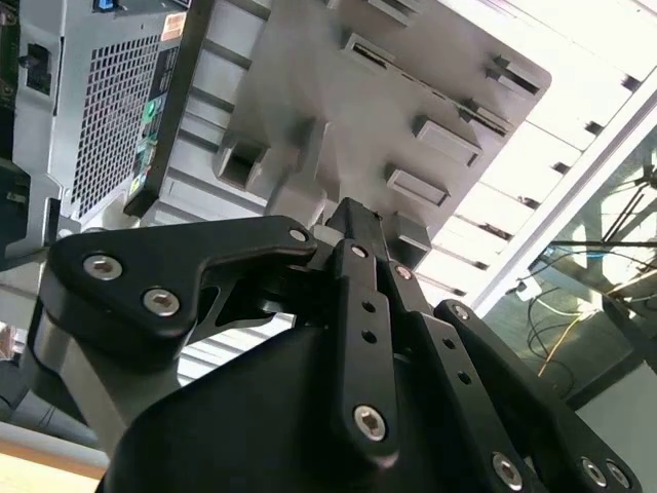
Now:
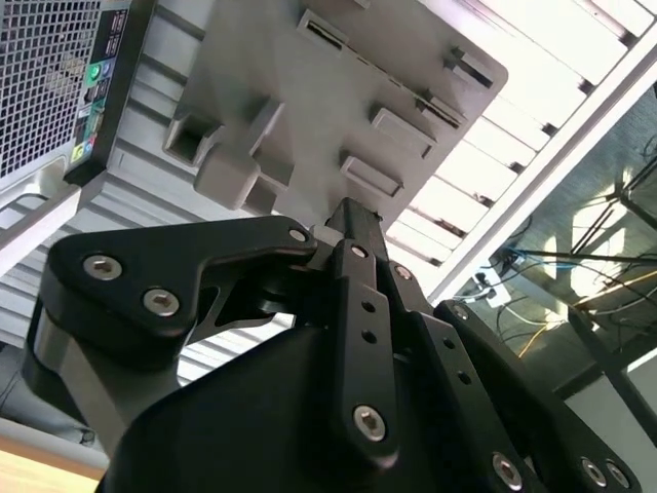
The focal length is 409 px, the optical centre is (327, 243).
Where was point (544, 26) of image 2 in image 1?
[587, 27]
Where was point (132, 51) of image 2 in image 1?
[183, 85]
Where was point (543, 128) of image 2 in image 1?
[587, 127]
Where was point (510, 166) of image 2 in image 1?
[554, 167]
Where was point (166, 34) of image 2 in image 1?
[214, 66]
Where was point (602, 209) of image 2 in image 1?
[631, 194]
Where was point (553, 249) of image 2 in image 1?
[583, 237]
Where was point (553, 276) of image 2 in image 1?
[584, 266]
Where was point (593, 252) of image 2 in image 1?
[625, 238]
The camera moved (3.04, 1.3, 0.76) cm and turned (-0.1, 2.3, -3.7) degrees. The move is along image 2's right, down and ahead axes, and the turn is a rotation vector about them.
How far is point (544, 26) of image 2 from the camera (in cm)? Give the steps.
In image 1: (587, 27)
Lens distortion: small
Without the rotation = (587, 27) rotated by (0.1, -2.3, 3.7) degrees = (578, 48)
Parallax in x = 578 - 544 = 34 px
Pixels from centre = 578 - 327 = 251 px
Depth = (focal length * move right - pixels from centre * move ahead) / parallax = (409 * 3.04 - 251 * 0.76) / 34 = (1243.36 - 190.76) / 34 = 1052.6 / 34 = 31.0 cm
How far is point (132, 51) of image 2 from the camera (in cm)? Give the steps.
In image 1: (183, 85)
Lens distortion: small
Without the rotation = (183, 85) rotated by (0.1, -2.3, 3.7) degrees = (175, 72)
Parallax in x = 175 - 132 = 43 px
Pixels from centre = 175 - 327 = -152 px
Depth = (focal length * move right - pixels from centre * move ahead) / parallax = (409 * 3.04 - (-152) * 0.76) / 43 = (1243.36 - (-115.52)) / 43 = 1358.88 / 43 = 31.6 cm
